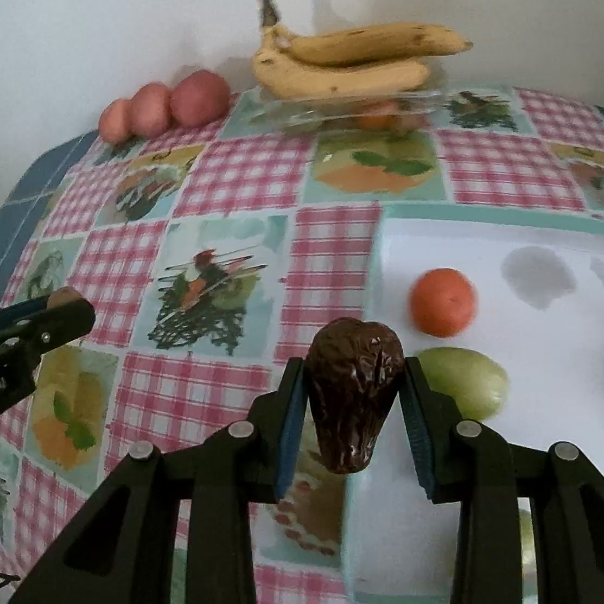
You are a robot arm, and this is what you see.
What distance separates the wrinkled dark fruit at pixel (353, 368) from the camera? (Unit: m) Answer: roughly 0.099 m
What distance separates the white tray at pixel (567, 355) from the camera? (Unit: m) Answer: roughly 0.175 m
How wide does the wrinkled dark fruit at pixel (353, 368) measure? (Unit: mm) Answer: roughly 29 mm
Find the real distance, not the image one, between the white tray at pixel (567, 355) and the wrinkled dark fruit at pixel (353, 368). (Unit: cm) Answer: roughly 15.7 cm
